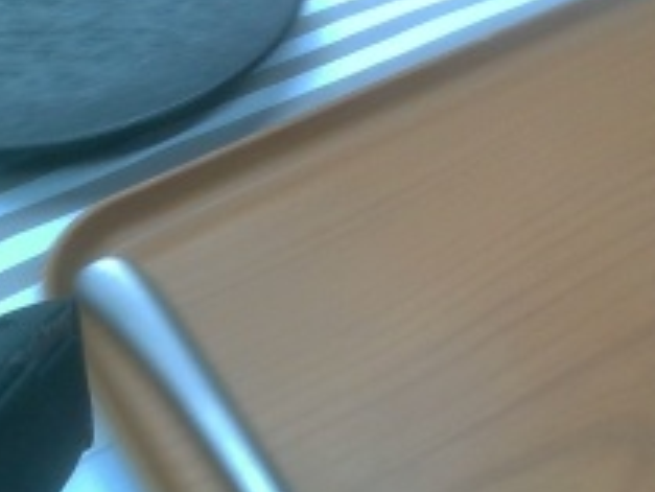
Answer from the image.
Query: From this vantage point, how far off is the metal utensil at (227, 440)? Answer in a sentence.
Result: In camera coordinates, the metal utensil at (227, 440) has a depth of 16.2cm.
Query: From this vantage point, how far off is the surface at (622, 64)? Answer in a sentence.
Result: In camera coordinates, the surface at (622, 64) has a depth of 27.9cm.
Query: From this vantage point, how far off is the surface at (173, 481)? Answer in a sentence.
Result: In camera coordinates, the surface at (173, 481) has a depth of 15.8cm.
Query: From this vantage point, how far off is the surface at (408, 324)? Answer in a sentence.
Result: In camera coordinates, the surface at (408, 324) has a depth of 19.1cm.
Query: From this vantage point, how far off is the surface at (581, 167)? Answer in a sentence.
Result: In camera coordinates, the surface at (581, 167) has a depth of 23.7cm.
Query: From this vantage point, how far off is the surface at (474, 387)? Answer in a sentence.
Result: In camera coordinates, the surface at (474, 387) has a depth of 17.9cm.
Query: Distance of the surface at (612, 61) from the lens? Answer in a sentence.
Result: In camera coordinates, the surface at (612, 61) has a depth of 27.9cm.
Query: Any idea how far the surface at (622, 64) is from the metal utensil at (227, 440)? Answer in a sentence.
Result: A string stretched from the surface at (622, 64) to the metal utensil at (227, 440) would measure 21.9cm.
